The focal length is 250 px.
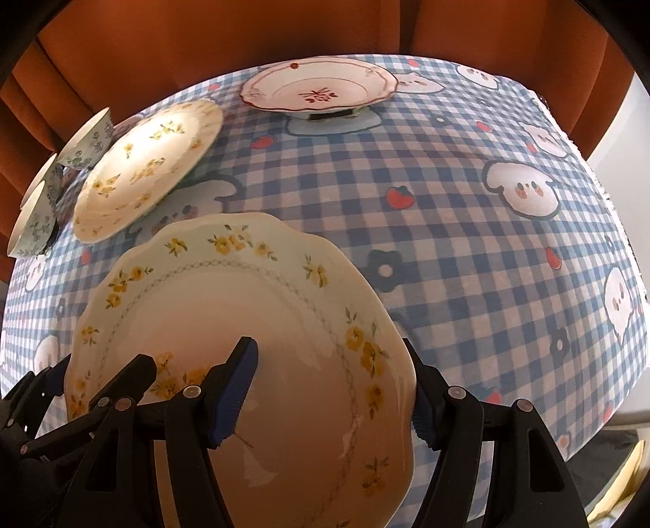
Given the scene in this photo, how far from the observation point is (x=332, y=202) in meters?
0.180

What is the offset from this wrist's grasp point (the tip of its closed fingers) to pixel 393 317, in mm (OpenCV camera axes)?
(41, -13, 16)

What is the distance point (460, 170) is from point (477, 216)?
0.174 ft

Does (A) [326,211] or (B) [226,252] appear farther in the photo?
(A) [326,211]

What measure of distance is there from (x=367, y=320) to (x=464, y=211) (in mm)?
137

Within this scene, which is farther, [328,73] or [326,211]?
[328,73]

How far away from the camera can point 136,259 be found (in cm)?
13.3

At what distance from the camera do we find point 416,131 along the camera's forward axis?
0.703 feet

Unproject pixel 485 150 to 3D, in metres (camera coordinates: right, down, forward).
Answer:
(0.176, -0.139, 0.203)

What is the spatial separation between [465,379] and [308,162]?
20.3 centimetres

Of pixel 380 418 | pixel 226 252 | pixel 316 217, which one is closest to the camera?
pixel 380 418

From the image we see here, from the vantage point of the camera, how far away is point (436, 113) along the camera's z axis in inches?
9.06

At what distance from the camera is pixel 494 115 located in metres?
0.238

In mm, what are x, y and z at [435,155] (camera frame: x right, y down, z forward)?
(105, -115, 198)

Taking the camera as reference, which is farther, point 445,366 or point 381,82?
point 381,82

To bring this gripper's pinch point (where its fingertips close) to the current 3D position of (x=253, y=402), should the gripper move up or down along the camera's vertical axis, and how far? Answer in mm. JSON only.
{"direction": "down", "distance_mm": 27}

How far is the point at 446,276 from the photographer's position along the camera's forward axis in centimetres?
15.3

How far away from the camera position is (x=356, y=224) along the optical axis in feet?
0.562

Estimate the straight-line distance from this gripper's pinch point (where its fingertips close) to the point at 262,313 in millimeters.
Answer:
38

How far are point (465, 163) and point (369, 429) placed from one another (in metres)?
0.234

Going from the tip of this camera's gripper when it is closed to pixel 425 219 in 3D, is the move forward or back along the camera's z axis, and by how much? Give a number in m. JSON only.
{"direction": "forward", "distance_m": 0.041}

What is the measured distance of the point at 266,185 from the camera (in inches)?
7.51

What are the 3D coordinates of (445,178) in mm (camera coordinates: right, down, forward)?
(106, -87, 186)

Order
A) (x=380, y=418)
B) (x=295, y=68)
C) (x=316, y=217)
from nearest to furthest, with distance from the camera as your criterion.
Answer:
(x=380, y=418) → (x=316, y=217) → (x=295, y=68)

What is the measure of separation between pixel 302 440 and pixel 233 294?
0.287 ft

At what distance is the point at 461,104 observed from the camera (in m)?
0.243

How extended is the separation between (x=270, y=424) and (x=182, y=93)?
0.505m
